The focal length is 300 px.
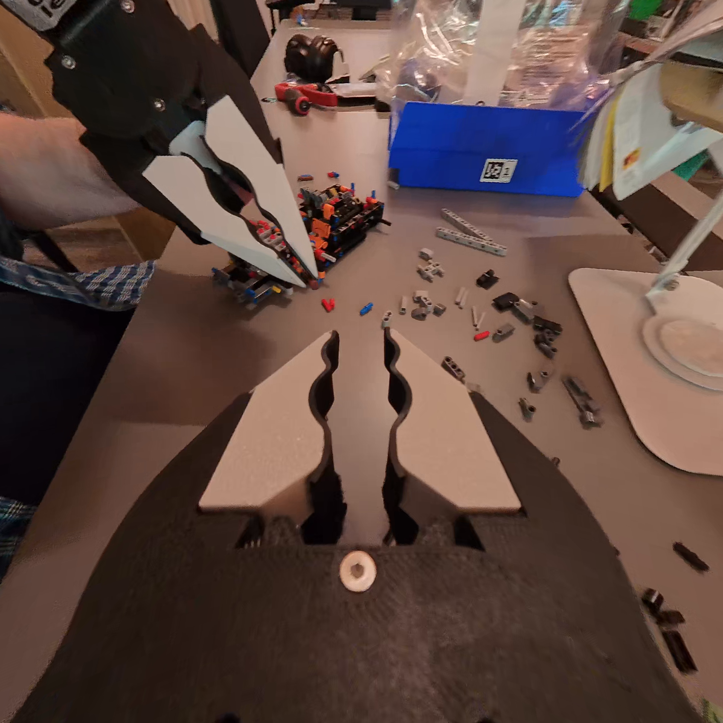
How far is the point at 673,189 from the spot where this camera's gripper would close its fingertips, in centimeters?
62.3

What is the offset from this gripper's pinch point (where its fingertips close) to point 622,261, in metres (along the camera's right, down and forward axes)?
(0.309, -0.104, 0.207)

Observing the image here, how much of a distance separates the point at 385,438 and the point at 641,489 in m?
0.18

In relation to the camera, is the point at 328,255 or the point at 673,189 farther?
the point at 673,189

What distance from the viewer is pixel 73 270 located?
70.1 cm

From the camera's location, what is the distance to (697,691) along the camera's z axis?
154 mm

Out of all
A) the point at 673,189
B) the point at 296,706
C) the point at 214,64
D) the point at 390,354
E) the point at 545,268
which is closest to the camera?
the point at 296,706

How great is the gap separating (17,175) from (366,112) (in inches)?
24.44

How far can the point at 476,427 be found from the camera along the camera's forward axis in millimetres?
82

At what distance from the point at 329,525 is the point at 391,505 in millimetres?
42

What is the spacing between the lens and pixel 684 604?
0.571 feet

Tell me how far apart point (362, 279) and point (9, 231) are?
0.29 metres

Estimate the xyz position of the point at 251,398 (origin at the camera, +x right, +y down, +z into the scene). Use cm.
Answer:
(-3.3, 1.1, 9.1)

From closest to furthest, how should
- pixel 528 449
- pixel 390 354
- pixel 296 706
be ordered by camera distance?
1. pixel 296 706
2. pixel 528 449
3. pixel 390 354

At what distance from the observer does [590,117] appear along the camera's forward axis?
0.931ft

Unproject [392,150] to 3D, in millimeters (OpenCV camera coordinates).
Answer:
(42, -282, 405)

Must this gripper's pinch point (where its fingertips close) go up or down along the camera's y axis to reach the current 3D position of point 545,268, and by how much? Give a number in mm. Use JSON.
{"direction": "up", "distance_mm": 92}

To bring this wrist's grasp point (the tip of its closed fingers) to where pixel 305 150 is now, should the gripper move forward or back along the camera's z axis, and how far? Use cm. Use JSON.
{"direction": "forward", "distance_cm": 36.5}

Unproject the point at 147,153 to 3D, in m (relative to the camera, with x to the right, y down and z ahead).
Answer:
(-0.116, -0.112, 0.164)

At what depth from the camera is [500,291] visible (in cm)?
32.6

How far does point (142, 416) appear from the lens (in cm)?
23.2

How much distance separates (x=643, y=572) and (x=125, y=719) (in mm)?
260

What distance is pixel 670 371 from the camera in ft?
0.86

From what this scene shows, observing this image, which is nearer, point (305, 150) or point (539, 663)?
point (539, 663)

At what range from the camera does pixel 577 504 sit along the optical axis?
0.06 metres

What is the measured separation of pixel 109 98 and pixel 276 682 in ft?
0.79

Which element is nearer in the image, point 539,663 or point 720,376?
point 539,663
